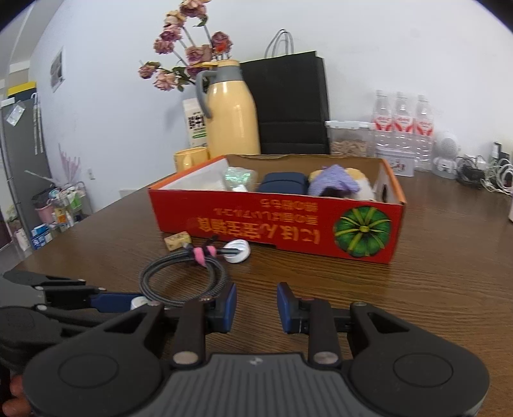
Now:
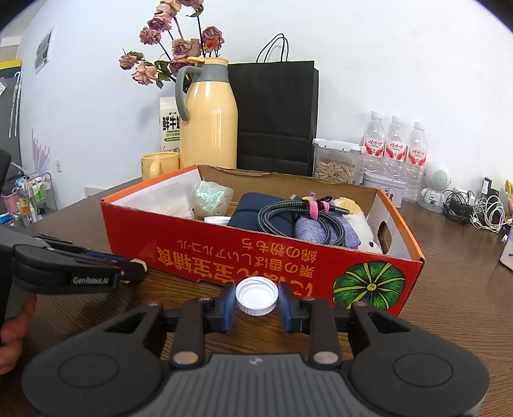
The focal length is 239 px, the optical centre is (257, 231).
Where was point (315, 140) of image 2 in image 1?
[327, 122]
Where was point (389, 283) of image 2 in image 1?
[378, 225]
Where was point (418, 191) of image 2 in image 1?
[430, 160]
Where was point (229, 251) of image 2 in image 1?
[253, 212]
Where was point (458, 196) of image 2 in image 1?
[468, 161]
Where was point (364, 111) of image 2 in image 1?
[371, 91]
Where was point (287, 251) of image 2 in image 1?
[295, 205]
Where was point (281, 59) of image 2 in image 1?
[287, 52]
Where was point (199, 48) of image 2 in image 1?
[211, 53]
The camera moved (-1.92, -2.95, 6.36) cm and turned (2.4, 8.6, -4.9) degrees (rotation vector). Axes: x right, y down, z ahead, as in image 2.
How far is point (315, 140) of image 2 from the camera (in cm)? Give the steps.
Same point in image 1: (327, 122)
Lens distortion: too large to triangulate
Depth ~ 53.3 cm
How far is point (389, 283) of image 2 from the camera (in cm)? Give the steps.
Same point in image 1: (378, 225)
Lens distortion: too large to triangulate
Depth ~ 16.5 cm
